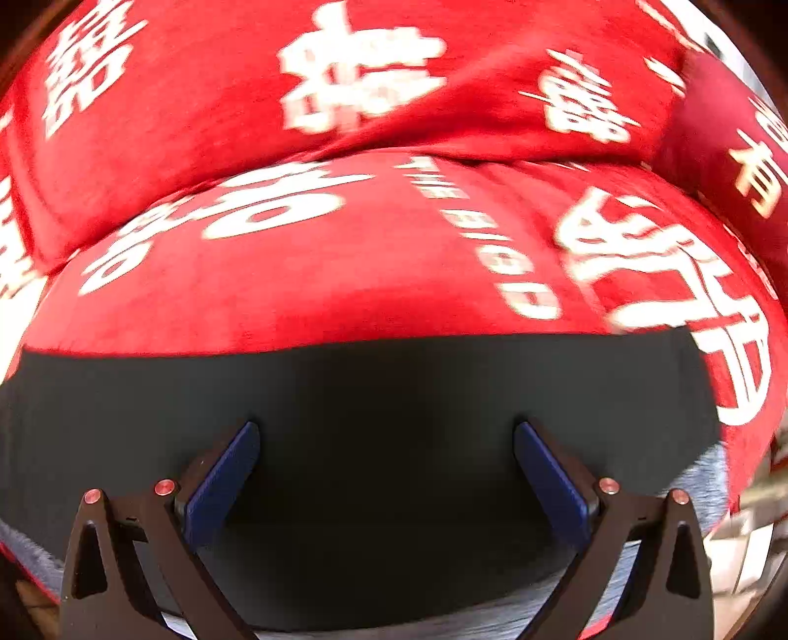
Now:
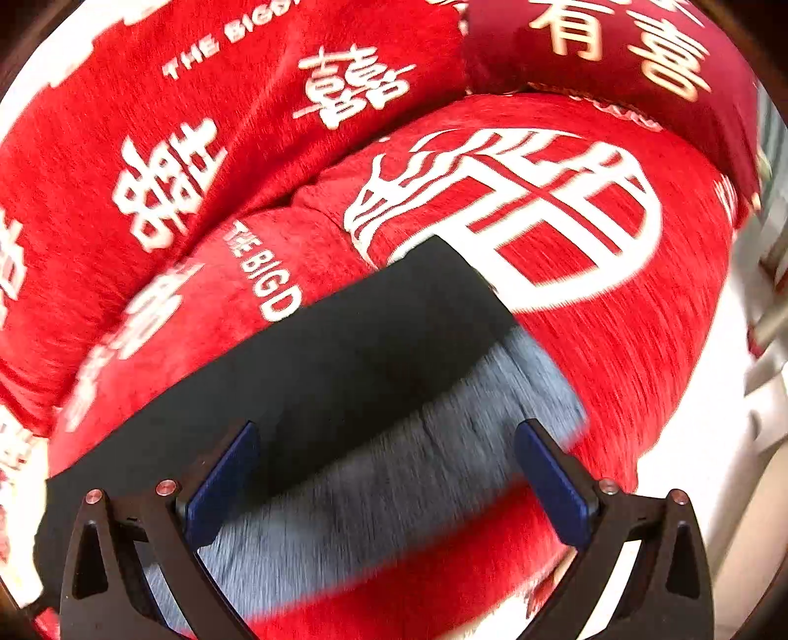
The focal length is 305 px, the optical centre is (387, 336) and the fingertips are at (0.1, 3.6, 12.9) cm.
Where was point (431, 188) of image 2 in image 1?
[651, 259]
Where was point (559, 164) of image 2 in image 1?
[732, 301]
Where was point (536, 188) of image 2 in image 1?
[720, 315]
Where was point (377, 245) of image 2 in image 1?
[606, 287]
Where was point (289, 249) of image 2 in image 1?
[515, 231]
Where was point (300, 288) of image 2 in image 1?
[550, 291]
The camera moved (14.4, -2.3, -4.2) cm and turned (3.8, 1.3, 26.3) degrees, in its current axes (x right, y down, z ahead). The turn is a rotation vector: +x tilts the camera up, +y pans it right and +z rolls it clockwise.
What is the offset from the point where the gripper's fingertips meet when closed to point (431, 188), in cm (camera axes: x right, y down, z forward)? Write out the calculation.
Match in image 1: (651, 259)
Lens distortion: too large to triangulate
Estimated depth ≈ 24.7 cm
Right of the camera ≈ 3.9 cm
Down from the camera ≈ -13.3 cm
From the fingertips = (right, down, depth) - fingertips = (3.9, -13.3, 24.7) - (0.1, 3.6, 12.9) = (3.8, -16.9, 11.8) cm
Between the fingers? no
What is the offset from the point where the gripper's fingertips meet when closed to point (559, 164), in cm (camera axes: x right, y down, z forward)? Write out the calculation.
Match in image 1: (732, 301)
Lens distortion: too large to triangulate
Estimated depth ≈ 20.6 cm
Right of the camera ≈ 15.3 cm
Down from the camera ≈ -15.4 cm
From the fingertips = (right, down, depth) - fingertips = (15.3, -15.4, 20.6) - (0.1, 3.6, 12.9) = (15.2, -19.0, 7.7) cm
Between the fingers? no
